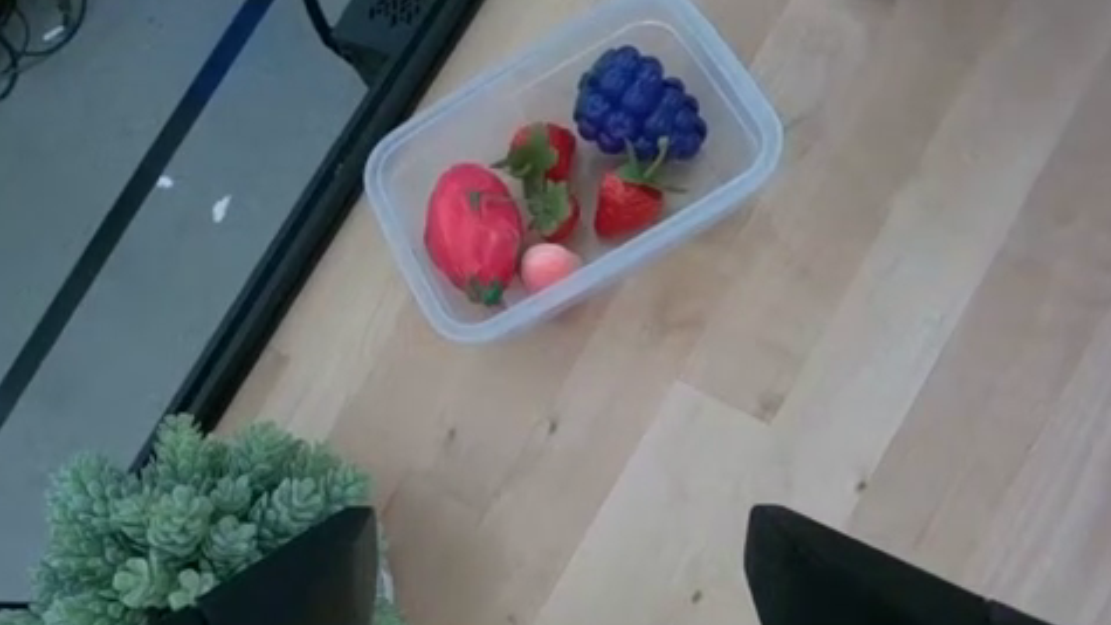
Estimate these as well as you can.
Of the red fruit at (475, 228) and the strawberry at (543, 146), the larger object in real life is the red fruit.
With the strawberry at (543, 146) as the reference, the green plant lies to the left in the picture.
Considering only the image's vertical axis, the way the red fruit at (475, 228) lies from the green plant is up.
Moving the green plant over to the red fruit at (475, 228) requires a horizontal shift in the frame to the right.
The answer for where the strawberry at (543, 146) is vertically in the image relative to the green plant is up.
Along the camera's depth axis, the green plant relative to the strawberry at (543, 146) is closer.
